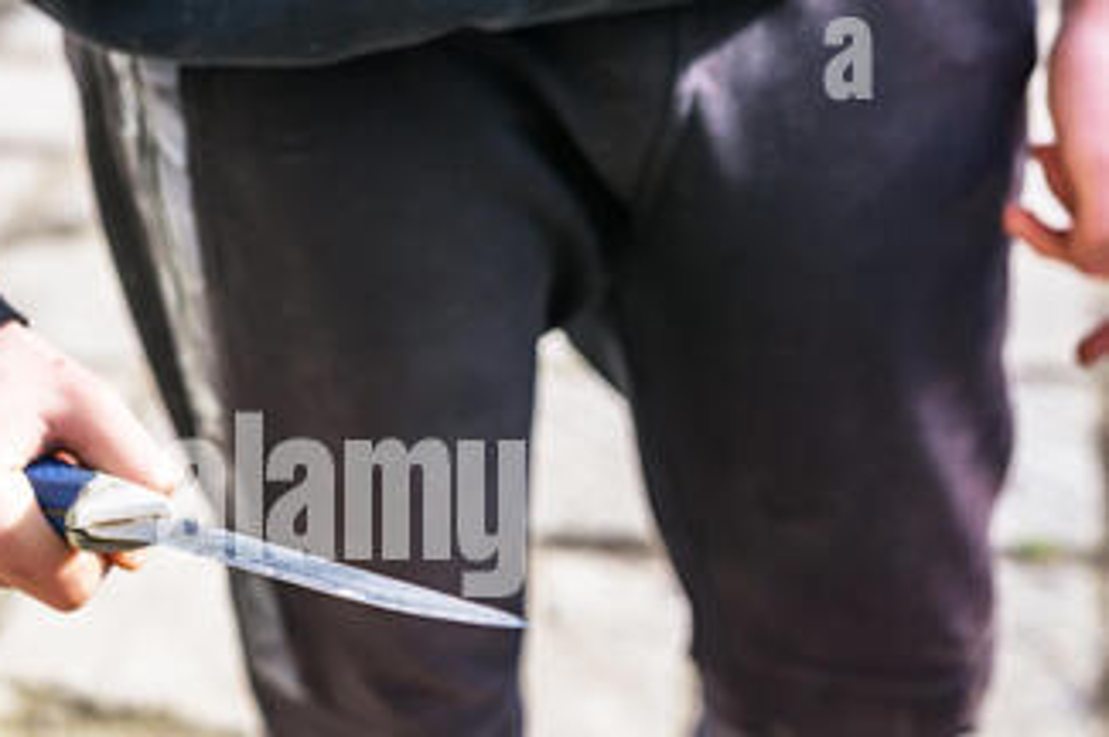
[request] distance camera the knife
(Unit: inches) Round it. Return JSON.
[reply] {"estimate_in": 28}
